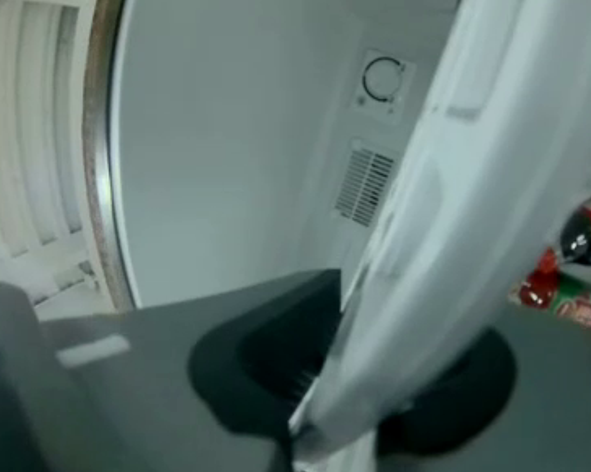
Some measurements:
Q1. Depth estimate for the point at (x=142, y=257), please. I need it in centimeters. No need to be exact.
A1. The point at (x=142, y=257) is at a depth of 14 centimeters.

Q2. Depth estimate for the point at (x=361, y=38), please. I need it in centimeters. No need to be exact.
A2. The point at (x=361, y=38) is at a depth of 17 centimeters.

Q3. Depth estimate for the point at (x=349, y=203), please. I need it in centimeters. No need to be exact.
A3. The point at (x=349, y=203) is at a depth of 27 centimeters.

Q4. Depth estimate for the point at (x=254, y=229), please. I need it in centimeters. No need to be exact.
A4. The point at (x=254, y=229) is at a depth of 21 centimeters.

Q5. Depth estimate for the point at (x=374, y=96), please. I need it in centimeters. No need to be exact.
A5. The point at (x=374, y=96) is at a depth of 20 centimeters.

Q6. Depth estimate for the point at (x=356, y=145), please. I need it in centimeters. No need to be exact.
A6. The point at (x=356, y=145) is at a depth of 23 centimeters.

